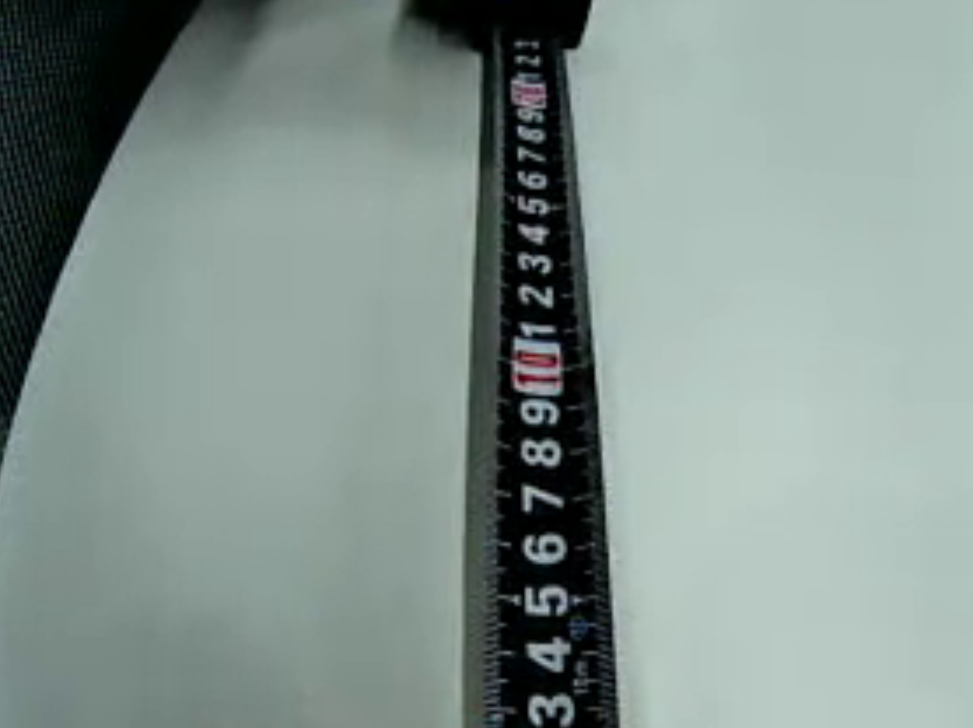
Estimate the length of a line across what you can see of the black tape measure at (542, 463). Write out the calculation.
Physical size: about 2.1 cm
Endpoints: (489, 466), (601, 461)
Size in the image = sqrt((601 - 489)^2 + (466 - 461)^2) = 112 px
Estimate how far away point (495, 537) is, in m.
0.125
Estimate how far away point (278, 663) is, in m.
0.138
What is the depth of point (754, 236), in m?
0.187
